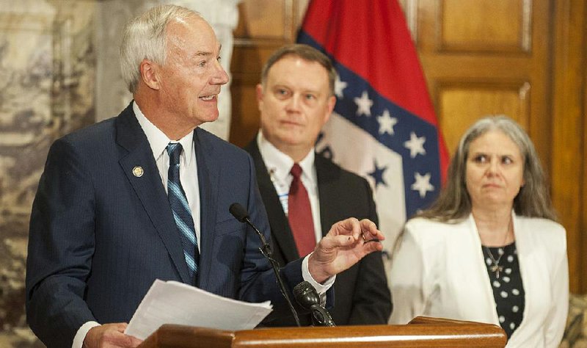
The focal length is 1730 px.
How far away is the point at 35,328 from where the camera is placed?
4.38m

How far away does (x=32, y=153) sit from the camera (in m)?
8.02

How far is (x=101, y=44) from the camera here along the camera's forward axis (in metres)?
8.30

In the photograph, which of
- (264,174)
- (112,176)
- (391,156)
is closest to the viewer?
(112,176)

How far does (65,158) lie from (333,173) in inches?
110

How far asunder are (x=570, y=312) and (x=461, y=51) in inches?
80.1

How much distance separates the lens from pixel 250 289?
195 inches

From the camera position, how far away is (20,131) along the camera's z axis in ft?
26.2

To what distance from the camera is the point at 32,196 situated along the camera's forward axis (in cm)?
802

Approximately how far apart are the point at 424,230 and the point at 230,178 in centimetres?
247

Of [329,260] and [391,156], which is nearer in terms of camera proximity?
[329,260]

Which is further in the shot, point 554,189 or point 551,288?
point 554,189

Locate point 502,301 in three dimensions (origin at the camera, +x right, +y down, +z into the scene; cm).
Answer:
(86, 52, 709)

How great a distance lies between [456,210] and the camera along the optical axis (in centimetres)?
748

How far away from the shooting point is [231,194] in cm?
489

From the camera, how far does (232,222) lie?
15.8 feet

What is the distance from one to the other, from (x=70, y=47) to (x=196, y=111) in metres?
3.61

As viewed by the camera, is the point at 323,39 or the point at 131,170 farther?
the point at 323,39

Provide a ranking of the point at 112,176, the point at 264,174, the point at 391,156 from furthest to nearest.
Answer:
1. the point at 391,156
2. the point at 264,174
3. the point at 112,176

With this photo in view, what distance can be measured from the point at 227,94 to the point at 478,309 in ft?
6.19

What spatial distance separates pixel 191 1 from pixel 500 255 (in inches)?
72.0

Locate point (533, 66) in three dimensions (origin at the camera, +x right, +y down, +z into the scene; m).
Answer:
(1.38, -0.62, 9.91)

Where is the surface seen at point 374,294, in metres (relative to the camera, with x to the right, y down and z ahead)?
(0.32, 0.48, 6.83)
